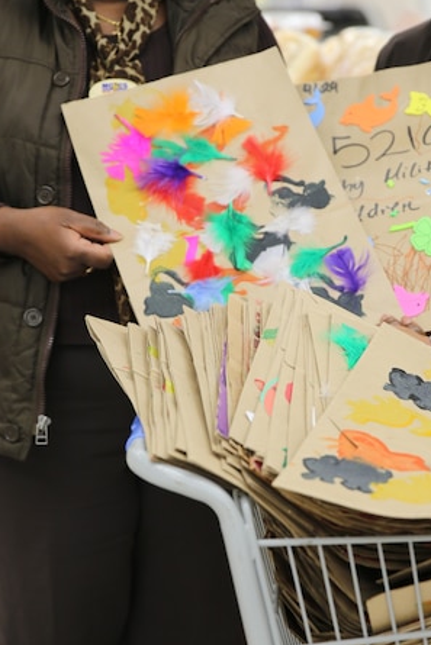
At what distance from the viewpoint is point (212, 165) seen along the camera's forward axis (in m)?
1.89

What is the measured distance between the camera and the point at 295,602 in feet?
4.77

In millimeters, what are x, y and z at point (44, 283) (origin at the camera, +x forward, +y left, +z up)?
(1929, 242, 55)

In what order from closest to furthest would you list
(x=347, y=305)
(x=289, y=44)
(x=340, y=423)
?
(x=340, y=423), (x=347, y=305), (x=289, y=44)

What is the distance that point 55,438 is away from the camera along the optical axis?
1998mm

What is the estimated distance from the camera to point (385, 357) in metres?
1.49

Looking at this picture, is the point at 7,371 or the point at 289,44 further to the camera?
the point at 289,44

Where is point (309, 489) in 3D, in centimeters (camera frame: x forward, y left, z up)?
(125, -9, -16)

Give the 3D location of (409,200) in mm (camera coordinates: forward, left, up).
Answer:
(1913, -276, 173)

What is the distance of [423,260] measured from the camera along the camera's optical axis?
1870mm

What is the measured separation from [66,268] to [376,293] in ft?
1.38

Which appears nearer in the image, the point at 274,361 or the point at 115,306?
the point at 274,361

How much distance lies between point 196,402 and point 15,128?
0.67m

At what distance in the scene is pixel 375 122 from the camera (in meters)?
1.98

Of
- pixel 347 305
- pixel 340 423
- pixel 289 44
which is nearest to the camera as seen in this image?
pixel 340 423

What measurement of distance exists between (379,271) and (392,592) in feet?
1.92

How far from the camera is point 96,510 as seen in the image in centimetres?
202

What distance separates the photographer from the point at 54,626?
204 cm

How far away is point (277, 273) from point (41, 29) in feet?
1.67

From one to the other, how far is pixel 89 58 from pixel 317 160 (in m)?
0.37

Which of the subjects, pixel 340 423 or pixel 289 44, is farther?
pixel 289 44

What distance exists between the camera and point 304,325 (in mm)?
1524

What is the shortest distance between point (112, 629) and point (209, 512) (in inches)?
9.6
